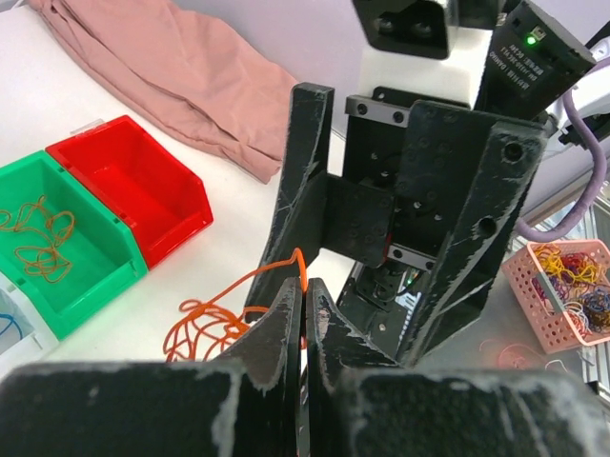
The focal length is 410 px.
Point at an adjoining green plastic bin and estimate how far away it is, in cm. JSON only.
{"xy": [99, 248], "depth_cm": 51.1}
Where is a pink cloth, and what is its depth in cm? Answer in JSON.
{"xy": [161, 52], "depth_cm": 73.2}
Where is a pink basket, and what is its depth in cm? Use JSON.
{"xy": [551, 323], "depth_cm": 75.9}
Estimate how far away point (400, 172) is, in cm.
21.3
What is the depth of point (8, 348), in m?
0.419
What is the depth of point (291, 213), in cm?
21.0
